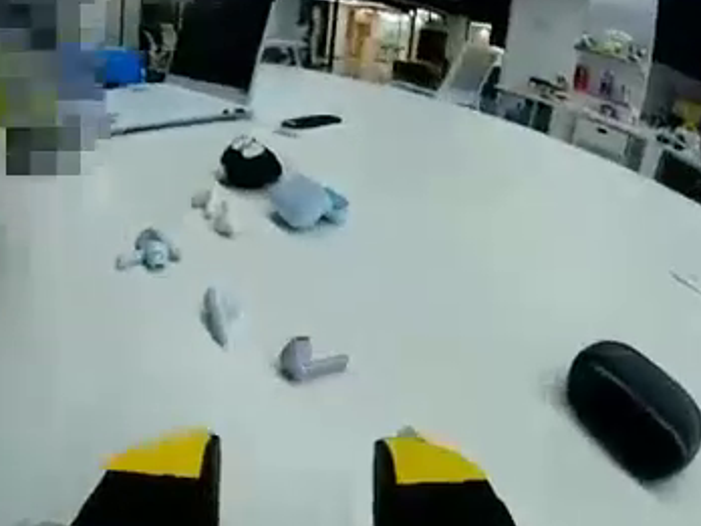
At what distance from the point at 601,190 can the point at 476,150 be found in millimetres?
225

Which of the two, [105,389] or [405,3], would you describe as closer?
[105,389]

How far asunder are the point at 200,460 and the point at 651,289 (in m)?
0.404

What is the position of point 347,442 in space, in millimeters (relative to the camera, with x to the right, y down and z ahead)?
(0, 75, 167)

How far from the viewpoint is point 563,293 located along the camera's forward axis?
0.988ft

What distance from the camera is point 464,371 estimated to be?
0.707 feet

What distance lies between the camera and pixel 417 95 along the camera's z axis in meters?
1.205

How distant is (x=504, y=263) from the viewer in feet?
1.078

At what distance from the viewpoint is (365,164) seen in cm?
50.1

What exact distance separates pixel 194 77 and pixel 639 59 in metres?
3.750

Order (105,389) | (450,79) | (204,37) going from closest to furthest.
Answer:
1. (105,389)
2. (204,37)
3. (450,79)

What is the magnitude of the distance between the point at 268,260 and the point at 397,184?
21.5cm

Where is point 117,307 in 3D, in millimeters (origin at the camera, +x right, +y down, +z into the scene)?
(-129, 27, 212)

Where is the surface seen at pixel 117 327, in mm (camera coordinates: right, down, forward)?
(-121, 36, 198)

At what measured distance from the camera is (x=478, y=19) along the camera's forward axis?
4619 mm

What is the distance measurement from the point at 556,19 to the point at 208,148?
494.2 cm

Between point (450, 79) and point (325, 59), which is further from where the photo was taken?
point (325, 59)

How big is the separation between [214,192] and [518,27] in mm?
5150

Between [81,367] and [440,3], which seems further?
[440,3]

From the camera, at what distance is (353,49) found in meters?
4.963

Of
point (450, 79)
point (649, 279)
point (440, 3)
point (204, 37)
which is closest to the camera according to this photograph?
point (649, 279)

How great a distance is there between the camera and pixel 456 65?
2.128 meters

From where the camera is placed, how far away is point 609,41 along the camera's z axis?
112.99 inches
